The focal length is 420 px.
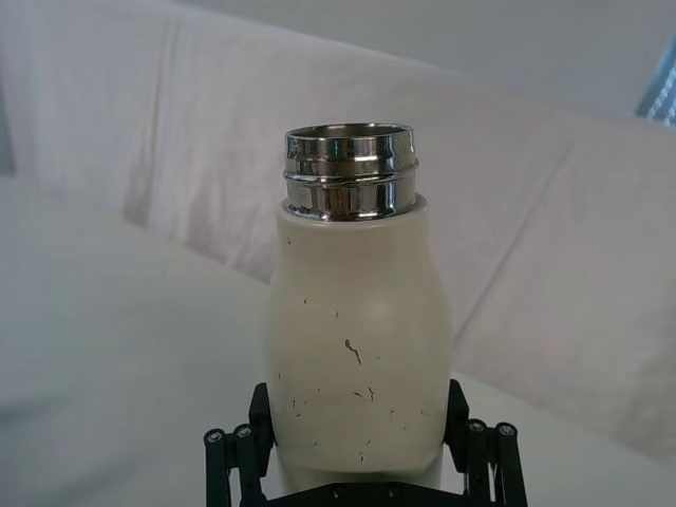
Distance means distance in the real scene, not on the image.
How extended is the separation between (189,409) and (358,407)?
248 millimetres

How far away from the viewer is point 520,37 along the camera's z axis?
600 millimetres

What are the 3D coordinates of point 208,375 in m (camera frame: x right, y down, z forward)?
(-0.120, 0.104, 0.373)

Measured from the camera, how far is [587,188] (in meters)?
0.431

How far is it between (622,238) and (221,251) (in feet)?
1.728

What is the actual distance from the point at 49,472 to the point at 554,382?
0.501m

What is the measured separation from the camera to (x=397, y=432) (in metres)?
0.139

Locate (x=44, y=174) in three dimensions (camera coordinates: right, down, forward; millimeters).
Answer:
(-538, -155, 747)

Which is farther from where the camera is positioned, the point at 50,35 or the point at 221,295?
the point at 50,35

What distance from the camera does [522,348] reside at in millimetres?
500

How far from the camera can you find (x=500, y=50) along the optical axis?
62.0 centimetres

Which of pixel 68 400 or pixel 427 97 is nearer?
pixel 68 400

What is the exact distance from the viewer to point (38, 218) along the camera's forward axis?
22.12 inches

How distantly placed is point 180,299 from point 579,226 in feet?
1.463

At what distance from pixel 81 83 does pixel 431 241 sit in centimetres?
60.2

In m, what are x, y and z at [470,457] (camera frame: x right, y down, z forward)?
(0.045, 0.069, 0.144)

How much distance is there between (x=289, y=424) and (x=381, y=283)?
61 millimetres

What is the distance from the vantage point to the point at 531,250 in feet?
1.531

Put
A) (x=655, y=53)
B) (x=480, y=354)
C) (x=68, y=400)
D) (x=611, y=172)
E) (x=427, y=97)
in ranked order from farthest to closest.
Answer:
1. (x=655, y=53)
2. (x=480, y=354)
3. (x=427, y=97)
4. (x=611, y=172)
5. (x=68, y=400)

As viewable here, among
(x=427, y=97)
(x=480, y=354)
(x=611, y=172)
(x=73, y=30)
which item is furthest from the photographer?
(x=73, y=30)

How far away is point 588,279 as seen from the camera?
45.3cm

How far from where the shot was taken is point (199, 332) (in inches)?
16.79

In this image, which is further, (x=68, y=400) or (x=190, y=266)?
(x=190, y=266)
